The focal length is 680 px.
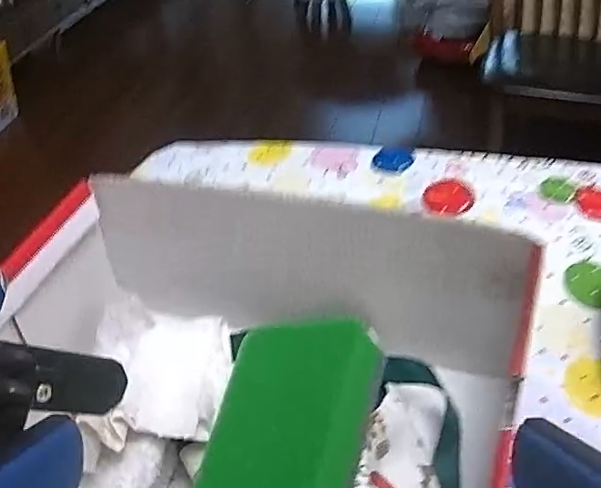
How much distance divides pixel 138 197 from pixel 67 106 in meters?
2.289

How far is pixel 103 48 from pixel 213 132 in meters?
1.113

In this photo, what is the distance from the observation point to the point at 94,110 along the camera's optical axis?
2437 millimetres

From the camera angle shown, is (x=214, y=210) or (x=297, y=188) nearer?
(x=214, y=210)

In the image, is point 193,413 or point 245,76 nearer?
point 193,413

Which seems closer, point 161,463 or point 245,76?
point 161,463

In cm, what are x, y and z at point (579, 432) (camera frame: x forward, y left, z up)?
(35.1, -15.8, -10.6)

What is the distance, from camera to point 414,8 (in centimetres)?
241.8

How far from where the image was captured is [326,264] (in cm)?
38.5

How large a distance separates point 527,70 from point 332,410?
4.424ft

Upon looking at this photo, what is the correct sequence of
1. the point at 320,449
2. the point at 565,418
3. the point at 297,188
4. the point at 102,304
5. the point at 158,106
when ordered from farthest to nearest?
the point at 158,106, the point at 297,188, the point at 102,304, the point at 565,418, the point at 320,449

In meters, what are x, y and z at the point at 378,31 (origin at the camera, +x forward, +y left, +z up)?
(2.810, -0.332, 0.912)

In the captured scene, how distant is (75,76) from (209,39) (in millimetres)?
617

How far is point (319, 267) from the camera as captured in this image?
0.388m

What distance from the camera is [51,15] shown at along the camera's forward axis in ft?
9.142

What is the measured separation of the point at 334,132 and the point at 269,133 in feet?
0.689

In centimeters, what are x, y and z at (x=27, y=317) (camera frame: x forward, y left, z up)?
(36.1, 15.4, -4.1)

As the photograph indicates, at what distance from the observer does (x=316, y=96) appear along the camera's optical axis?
2362mm

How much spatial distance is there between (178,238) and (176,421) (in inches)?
5.02

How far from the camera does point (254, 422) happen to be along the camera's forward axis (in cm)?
29.9

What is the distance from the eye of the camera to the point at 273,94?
239.4cm

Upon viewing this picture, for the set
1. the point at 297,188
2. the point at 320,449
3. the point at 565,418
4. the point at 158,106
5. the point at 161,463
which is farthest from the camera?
the point at 158,106

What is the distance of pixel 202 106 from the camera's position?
2.370 meters
